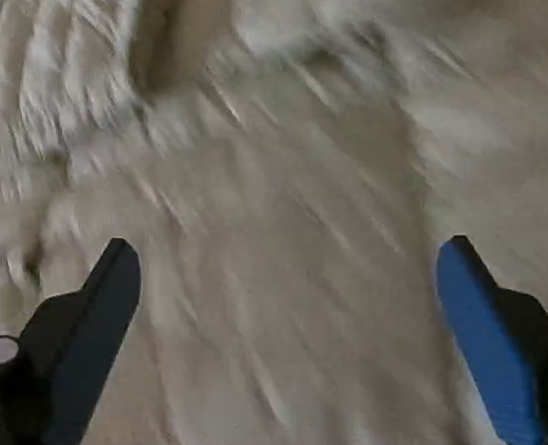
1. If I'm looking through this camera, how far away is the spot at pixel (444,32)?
The spot at pixel (444,32) sits about 17.7 cm away.
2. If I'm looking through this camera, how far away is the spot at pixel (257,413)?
The spot at pixel (257,413) sits about 16.7 cm away.
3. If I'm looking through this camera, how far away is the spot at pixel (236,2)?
The spot at pixel (236,2) sits about 21.4 cm away.
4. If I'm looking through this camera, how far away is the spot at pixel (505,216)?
The spot at pixel (505,216) sits about 14.6 cm away.
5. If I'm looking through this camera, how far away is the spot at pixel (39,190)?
The spot at pixel (39,190) sits about 27.8 cm away.
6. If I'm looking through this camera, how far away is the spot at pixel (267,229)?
The spot at pixel (267,229) sits about 18.9 cm away.
